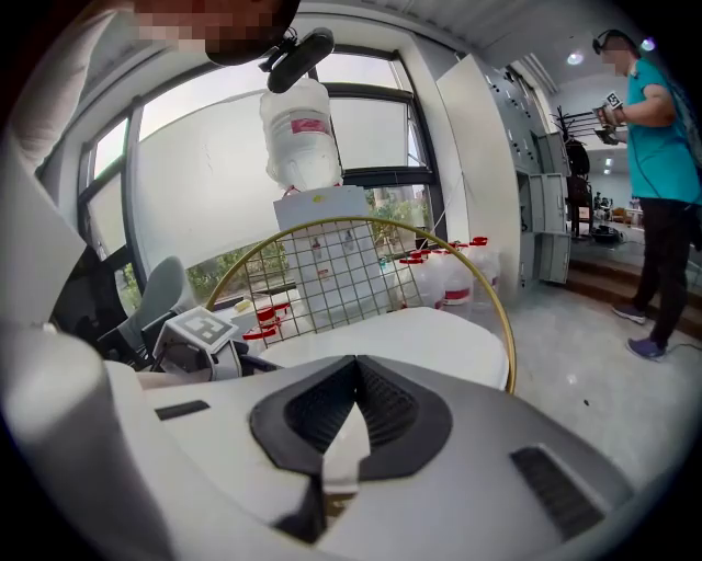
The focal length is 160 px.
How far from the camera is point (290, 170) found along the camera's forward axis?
1.583 ft

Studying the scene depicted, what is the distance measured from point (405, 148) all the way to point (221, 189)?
5.105ft

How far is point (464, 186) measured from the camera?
100.6cm

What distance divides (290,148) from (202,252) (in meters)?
1.082

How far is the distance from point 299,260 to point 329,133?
48.2 centimetres

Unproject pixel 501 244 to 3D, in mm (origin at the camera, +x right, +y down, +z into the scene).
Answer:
(984, -227, 871)

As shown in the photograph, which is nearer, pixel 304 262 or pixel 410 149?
pixel 304 262

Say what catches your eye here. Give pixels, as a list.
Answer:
- wire backrest [340,274]

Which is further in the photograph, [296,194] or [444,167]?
[444,167]

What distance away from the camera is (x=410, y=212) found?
4.720ft

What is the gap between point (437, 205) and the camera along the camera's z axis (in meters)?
1.312

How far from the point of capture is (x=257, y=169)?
3.099ft

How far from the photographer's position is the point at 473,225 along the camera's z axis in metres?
1.052

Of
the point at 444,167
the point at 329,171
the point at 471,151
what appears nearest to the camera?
the point at 329,171

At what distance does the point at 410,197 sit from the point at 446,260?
0.831 meters

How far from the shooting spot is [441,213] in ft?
4.339

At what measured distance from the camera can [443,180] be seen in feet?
3.827

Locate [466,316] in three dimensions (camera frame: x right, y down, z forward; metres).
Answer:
(0.729, 0.239, 0.933)
